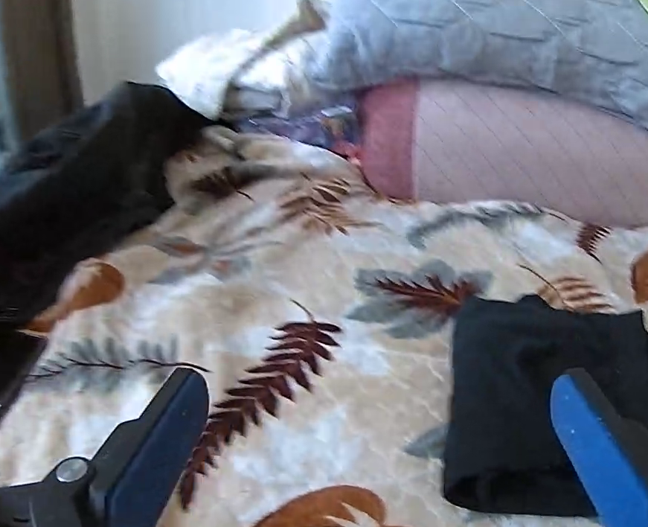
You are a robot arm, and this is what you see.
The distance from the camera to the point at (319,298) comes out to 0.47 metres.
Measured from the camera, the point at (95,67) is 1.09 metres away.
From the lens, the point at (373,91) is about 0.69 metres away.
Comparing the point at (213,496) with the point at (330,240), the object at greater depth is the point at (330,240).
The segment joining the point at (152,176) and the point at (373,91) has a length of 0.37 metres.
